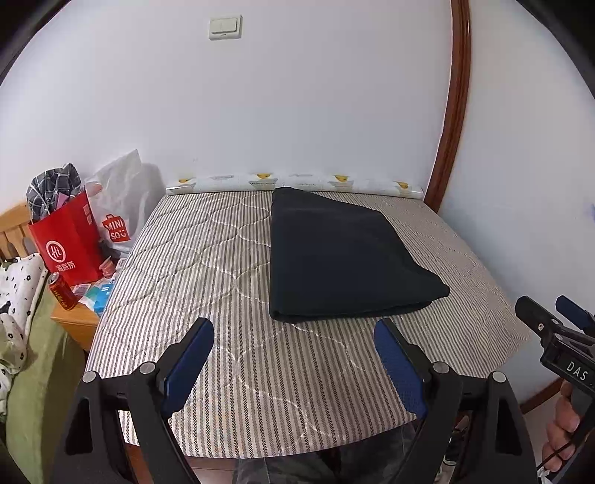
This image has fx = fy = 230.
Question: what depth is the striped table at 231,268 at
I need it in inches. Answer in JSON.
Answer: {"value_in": 15.8}

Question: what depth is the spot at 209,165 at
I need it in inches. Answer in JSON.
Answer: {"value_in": 24.5}

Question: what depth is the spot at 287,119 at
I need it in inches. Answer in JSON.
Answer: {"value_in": 22.8}

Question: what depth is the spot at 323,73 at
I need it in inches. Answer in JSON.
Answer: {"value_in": 19.7}

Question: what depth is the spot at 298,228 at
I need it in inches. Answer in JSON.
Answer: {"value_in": 15.8}

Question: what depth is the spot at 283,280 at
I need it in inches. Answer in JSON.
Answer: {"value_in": 12.9}

